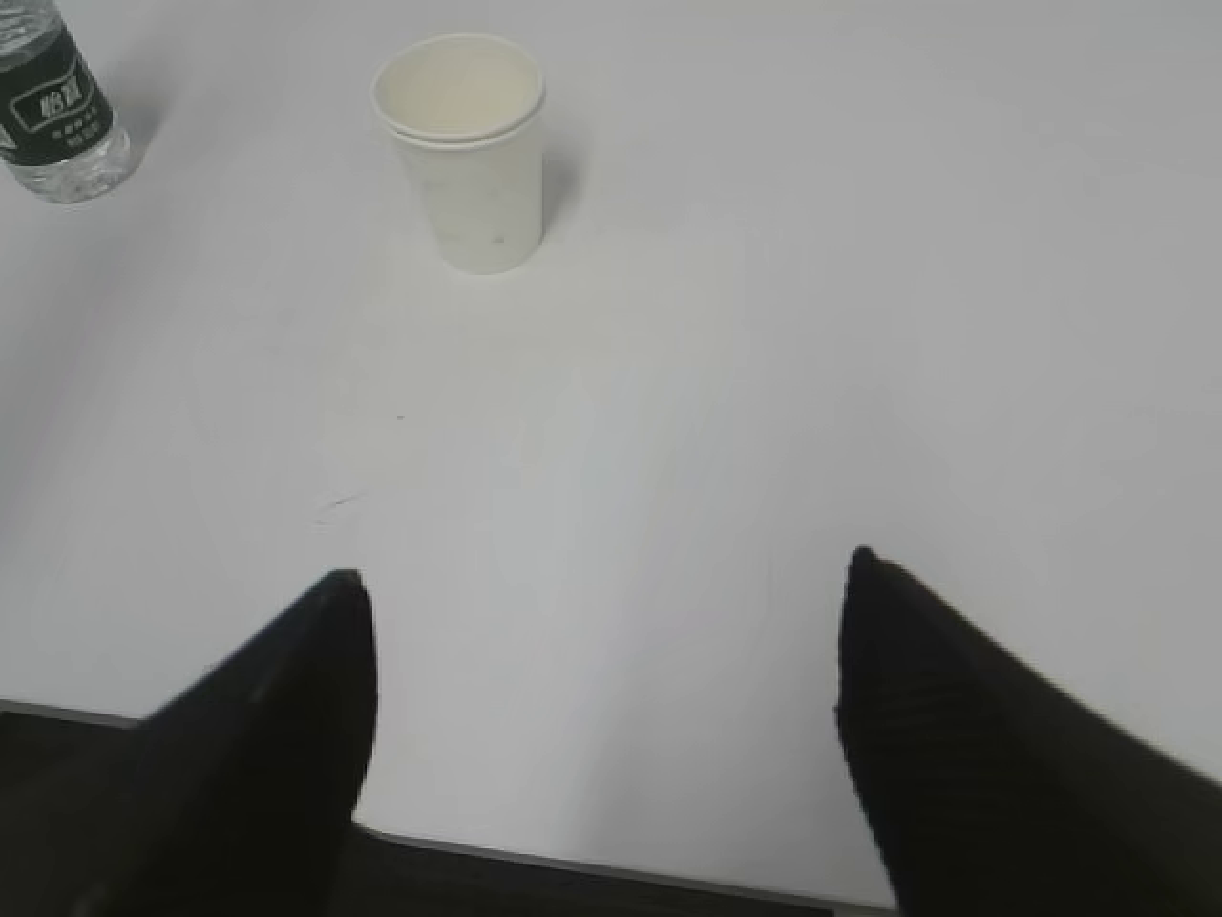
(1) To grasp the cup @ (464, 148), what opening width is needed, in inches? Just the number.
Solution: 2.4
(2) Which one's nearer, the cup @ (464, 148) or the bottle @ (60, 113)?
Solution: cup
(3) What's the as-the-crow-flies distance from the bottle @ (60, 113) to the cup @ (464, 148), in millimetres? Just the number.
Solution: 227
